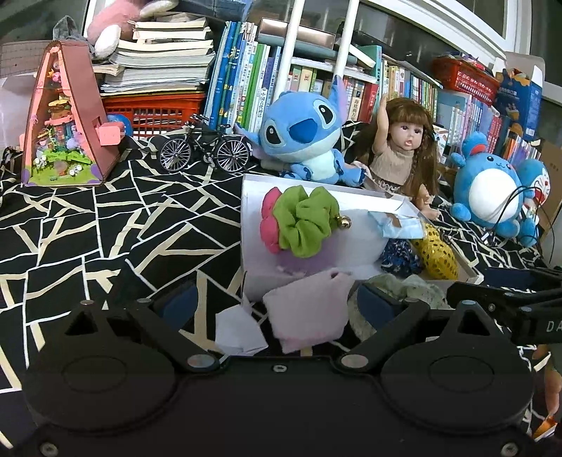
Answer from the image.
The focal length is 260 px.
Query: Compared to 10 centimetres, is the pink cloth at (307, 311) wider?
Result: No
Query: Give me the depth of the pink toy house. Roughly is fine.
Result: 30 centimetres
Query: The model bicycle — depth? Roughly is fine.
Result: 47 centimetres
